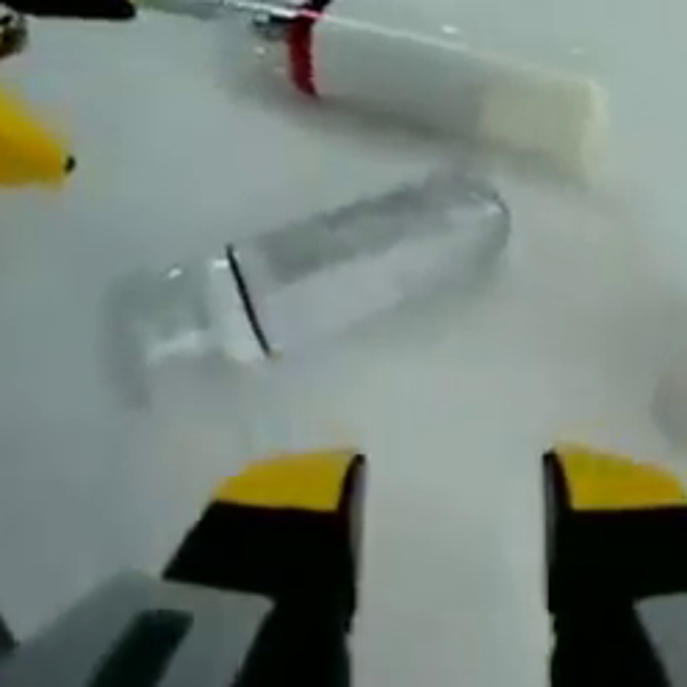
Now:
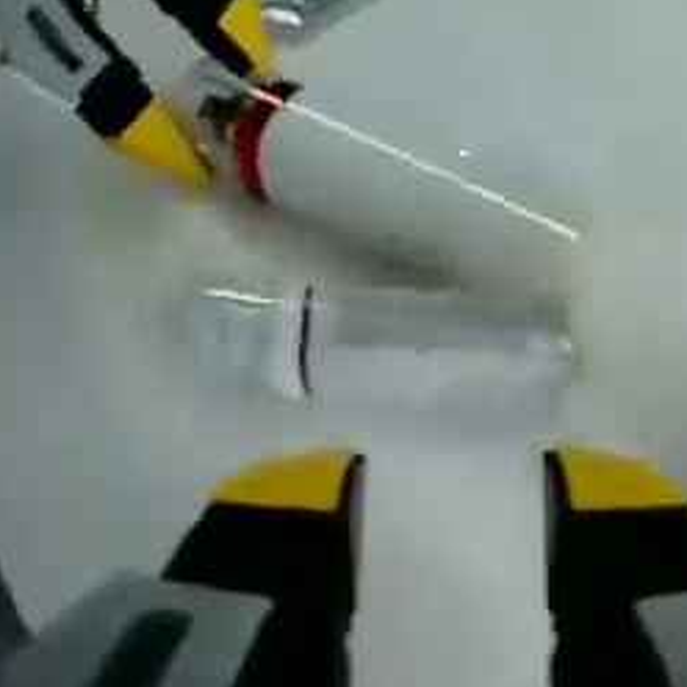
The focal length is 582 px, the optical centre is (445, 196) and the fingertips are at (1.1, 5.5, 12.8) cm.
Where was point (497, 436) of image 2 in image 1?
[460, 337]
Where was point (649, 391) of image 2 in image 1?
[616, 309]
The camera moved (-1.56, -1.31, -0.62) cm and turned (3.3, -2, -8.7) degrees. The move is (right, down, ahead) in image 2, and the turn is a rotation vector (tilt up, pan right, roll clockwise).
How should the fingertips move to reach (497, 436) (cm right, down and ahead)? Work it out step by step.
In image 1: (460, 337)
Lens distortion: too large to triangulate
Depth by eye: about 17.1 cm
Right of the camera: about 1.6 cm
Down from the camera: about 7.5 cm
From the fingertips = (right, down, depth) - fingertips = (1.6, 7.5, 17.1) - (1.1, 5.5, 12.8) = (0.5, 2.0, 4.3) cm
Is that point where the fingertips would close? no
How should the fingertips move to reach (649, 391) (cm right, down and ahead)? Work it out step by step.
In image 1: (616, 309)
Lens distortion: too large to triangulate
Depth by eye: about 18.8 cm
Right of the camera: about 7.2 cm
Down from the camera: about 6.9 cm
From the fingertips = (right, down, depth) - fingertips = (7.2, 6.9, 18.8) - (1.1, 5.5, 12.8) = (6.1, 1.4, 6.0) cm
Is that point where the fingertips would close? no
